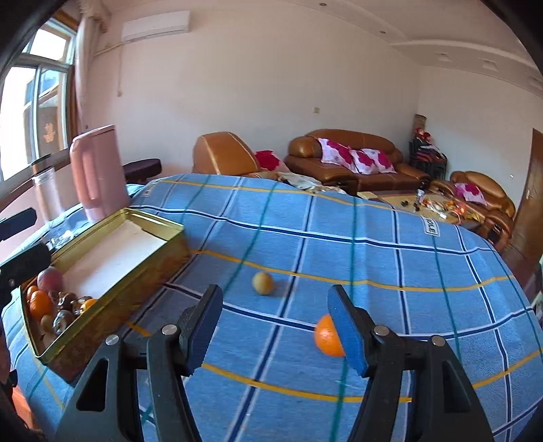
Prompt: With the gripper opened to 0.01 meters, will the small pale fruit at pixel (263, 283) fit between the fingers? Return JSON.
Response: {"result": false}

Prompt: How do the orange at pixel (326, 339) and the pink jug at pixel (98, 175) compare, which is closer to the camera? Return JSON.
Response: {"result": "orange"}

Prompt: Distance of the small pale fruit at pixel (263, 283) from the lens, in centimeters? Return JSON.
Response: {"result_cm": 24.6}

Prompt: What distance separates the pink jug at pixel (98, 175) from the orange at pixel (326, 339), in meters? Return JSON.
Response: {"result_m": 0.532}

